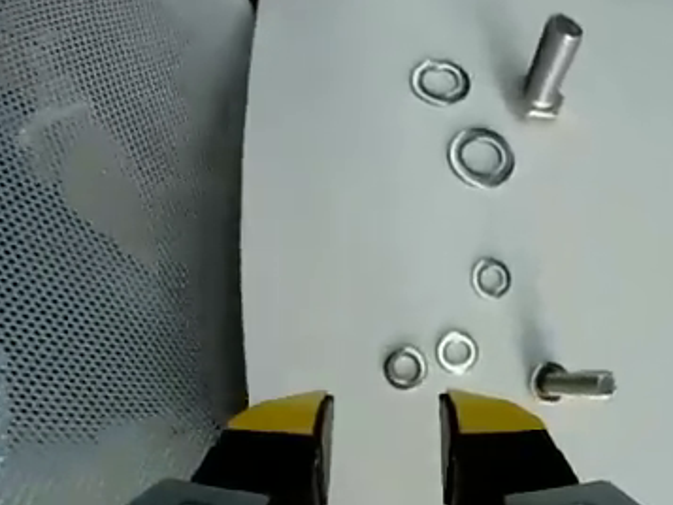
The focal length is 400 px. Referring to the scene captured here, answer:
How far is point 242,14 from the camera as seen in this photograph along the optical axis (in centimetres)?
26.8

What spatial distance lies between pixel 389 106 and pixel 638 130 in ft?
0.530

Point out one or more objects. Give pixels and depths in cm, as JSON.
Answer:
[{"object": "threaded stud", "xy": [553, 65], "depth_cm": 16.0}, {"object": "short bolt", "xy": [572, 381], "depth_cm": 12.7}, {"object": "smaller washer", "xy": [491, 277], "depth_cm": 18.1}]

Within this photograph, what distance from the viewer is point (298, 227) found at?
20.4cm

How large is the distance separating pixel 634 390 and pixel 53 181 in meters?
0.297

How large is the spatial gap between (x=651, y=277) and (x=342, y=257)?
0.551 feet

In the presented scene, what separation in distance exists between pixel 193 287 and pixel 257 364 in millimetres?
66

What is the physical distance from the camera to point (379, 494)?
0.526ft

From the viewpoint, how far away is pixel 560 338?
0.548 ft

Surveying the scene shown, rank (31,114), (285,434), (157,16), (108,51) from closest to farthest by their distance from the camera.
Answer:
(285,434) → (31,114) → (108,51) → (157,16)

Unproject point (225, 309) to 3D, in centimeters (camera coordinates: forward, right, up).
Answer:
(23.7, -6.8, -3.6)

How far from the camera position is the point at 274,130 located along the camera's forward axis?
0.736 feet

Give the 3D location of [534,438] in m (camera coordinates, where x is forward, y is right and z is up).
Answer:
(0.075, 0.043, -0.043)

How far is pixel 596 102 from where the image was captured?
199mm

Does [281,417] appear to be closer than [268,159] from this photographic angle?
Yes

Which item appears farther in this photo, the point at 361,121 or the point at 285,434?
the point at 361,121

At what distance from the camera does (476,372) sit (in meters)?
0.170

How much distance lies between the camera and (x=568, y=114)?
0.655ft
